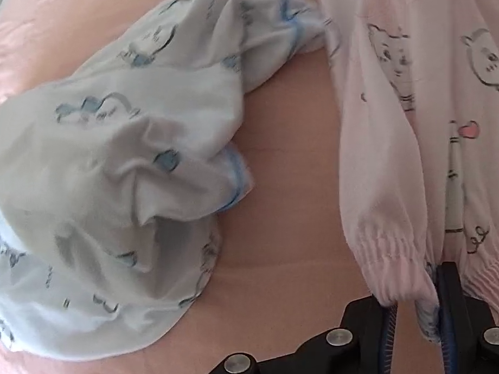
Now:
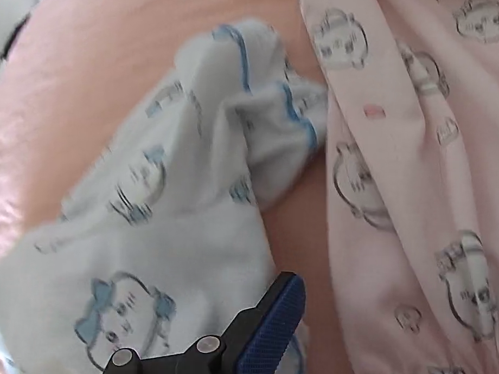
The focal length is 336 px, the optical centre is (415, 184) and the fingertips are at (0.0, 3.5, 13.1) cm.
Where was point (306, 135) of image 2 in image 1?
[293, 31]
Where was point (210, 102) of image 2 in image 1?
out of view
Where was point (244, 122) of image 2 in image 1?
[245, 19]
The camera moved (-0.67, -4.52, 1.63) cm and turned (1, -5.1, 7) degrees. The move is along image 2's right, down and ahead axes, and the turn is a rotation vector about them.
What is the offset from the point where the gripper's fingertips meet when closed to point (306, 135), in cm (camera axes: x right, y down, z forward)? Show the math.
In image 1: (293, 31)
Lens distortion: too large to triangulate
Depth by eye ≈ 14.6 cm
Right of the camera ≈ -4.9 cm
Down from the camera ≈ -2.2 cm
From the fingertips = (right, down, depth) − fingertips = (-4.9, -2.2, 14.6) − (0.0, 3.5, 13.1) = (-4.9, -5.7, 1.5) cm
Between the fingers? no
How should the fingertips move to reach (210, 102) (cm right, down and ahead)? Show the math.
In image 1: out of view, so can't triangulate
Depth by eye ≈ 12.7 cm
Right of the camera ≈ -9.2 cm
Down from the camera ≈ -3.7 cm
From the fingertips = (right, down, depth) − fingertips = (-9.2, -3.7, 12.7) − (0.0, 3.5, 13.1) = (-9.2, -7.2, -0.4) cm
Between the fingers? no
